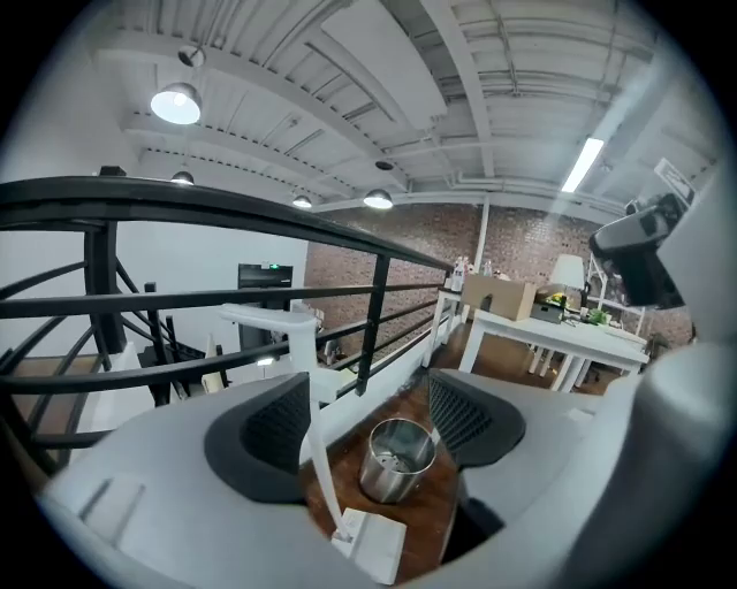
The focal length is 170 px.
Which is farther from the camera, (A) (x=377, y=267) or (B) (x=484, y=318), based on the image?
(A) (x=377, y=267)

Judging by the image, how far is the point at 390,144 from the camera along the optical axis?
2.55 meters

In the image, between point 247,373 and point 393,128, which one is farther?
point 247,373

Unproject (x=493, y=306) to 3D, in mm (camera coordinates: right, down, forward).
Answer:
(470, 66, 577)

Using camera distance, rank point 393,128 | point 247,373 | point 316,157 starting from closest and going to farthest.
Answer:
point 393,128 < point 316,157 < point 247,373

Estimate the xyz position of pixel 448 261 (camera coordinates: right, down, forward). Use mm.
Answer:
(1660, -578, 3448)

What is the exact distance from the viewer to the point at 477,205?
3.02m

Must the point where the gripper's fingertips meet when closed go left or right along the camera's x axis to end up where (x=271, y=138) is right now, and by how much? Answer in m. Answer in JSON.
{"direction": "left", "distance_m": 1.910}

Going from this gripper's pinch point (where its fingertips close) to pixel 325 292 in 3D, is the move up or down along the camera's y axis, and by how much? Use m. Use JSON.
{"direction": "up", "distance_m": 0.041}

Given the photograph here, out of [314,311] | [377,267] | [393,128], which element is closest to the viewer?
[377,267]

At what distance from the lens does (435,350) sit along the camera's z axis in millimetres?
1855

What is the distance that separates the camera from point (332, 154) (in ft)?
10.21

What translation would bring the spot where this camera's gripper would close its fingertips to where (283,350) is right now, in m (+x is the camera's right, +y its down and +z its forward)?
(-0.281, 0.143, 0.397)

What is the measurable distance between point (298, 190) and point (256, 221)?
6.13m

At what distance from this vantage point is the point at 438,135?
6.559 ft

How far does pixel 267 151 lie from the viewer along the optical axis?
279.1 centimetres

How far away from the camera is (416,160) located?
292.7 cm

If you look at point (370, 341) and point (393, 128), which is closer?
point (370, 341)

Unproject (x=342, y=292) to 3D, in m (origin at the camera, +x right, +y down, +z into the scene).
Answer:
(-0.103, 0.014, 0.662)

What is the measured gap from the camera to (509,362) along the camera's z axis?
1710mm

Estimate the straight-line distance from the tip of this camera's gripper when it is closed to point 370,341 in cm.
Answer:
79.7

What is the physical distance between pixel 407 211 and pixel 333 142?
222.7 cm

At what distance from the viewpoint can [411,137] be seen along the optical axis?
89.16 inches

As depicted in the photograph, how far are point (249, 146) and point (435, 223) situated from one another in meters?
4.27

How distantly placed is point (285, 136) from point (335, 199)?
3.16m

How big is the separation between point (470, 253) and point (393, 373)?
119.17 inches

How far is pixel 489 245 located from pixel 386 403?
131.69 inches
